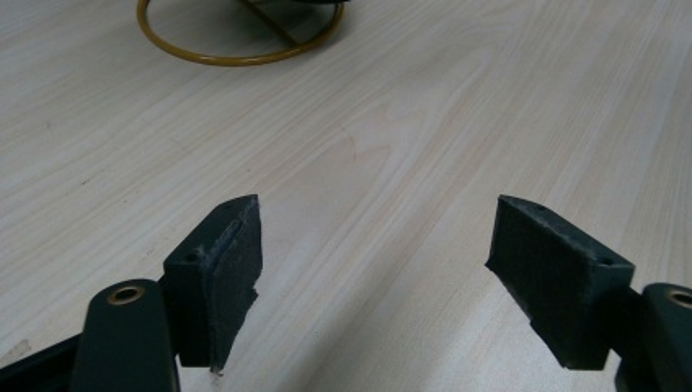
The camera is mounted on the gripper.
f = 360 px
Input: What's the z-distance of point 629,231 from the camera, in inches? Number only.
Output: 7.5
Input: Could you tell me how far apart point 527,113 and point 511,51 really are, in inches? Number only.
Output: 2.7
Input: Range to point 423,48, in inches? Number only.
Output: 10.7
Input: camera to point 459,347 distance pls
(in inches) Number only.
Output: 6.0
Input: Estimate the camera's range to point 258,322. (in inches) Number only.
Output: 6.1
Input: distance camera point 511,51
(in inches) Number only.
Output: 10.8
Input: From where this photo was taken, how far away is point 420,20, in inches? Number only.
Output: 11.5
